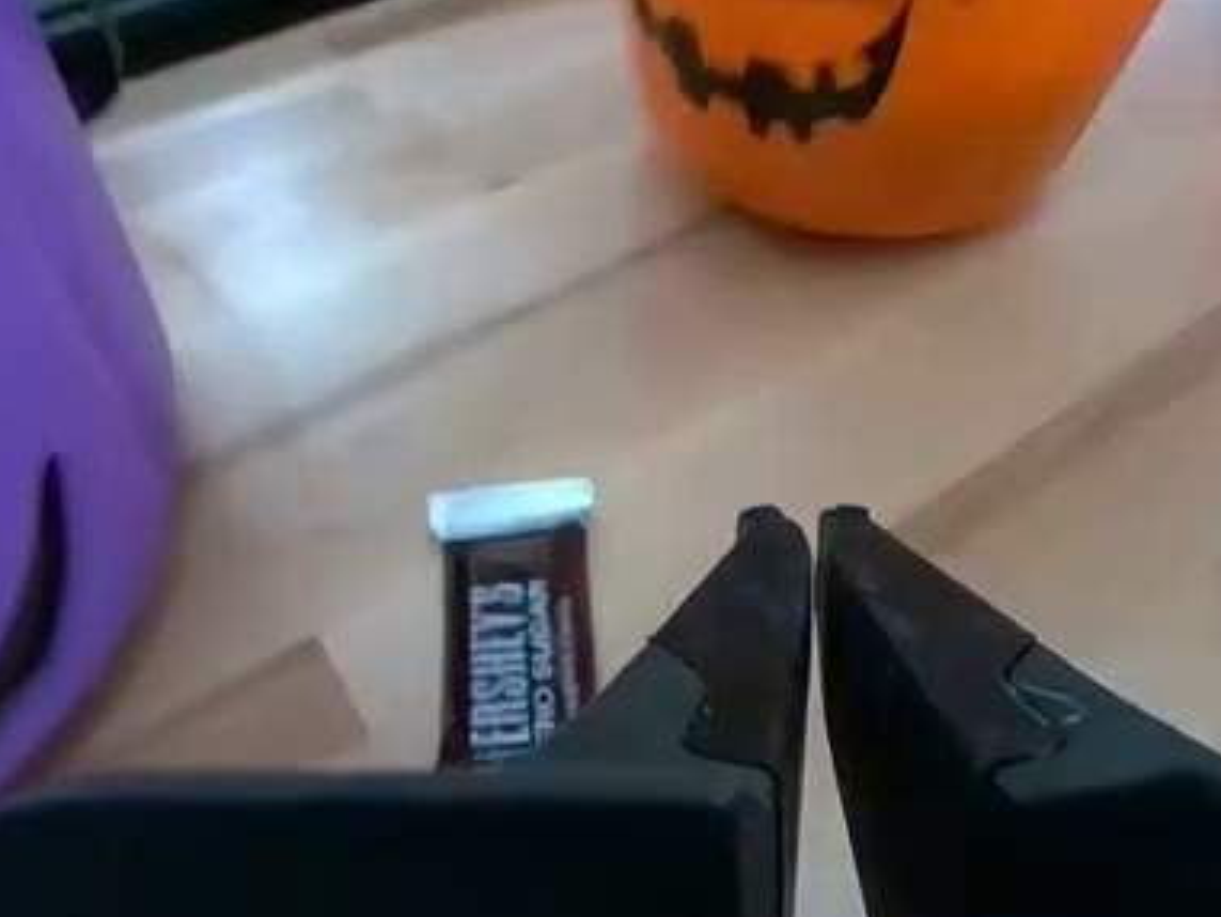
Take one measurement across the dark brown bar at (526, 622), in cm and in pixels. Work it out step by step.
True span ≈ 2.7 cm
Edge pixels: (446, 625), (590, 621)
Span in pixels = sqrt((590 - 446)^2 + (625 - 621)^2) = 144 px
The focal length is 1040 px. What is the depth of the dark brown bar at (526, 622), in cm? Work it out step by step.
Distance = focal length * true span / span in pixels = 1040 * 2.7 / 144 = 19.5 cm
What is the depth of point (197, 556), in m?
0.20
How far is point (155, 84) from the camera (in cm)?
28.8
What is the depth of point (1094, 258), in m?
0.26
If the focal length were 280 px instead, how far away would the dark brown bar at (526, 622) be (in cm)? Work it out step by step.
Distance = focal length * true span / span in pixels = 280 * 2.7 / 144 = 5.2 cm
